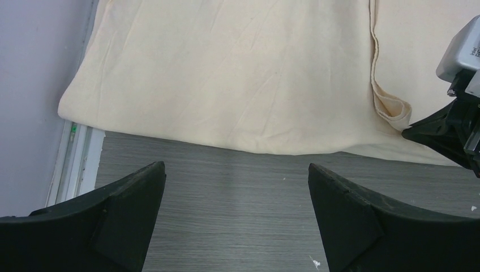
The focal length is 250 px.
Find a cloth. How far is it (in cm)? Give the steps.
Location: (247, 76)
Edges: (84, 59), (441, 81)
Span in pixels = sqrt((441 - 84)^2 + (81 - 59)^2) = 358 px
True span: about 54.6 cm
Distance = focal length * true span / span in pixels = 250 * 54.6 / 358 = 38.1 cm
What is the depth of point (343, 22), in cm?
38.0
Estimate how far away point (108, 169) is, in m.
0.34
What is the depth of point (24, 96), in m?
0.30
